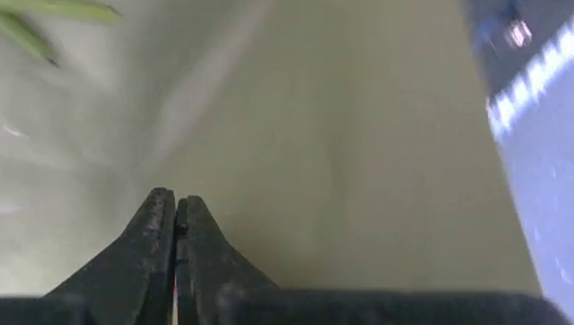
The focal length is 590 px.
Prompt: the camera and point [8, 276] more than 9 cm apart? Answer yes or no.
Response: Yes

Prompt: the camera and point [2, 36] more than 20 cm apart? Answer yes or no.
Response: No

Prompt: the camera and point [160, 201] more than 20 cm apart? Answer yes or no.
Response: No

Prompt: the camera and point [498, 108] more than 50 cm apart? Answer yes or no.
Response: No

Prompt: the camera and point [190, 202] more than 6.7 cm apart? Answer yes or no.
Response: Yes

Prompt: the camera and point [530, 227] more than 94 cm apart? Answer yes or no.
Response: No

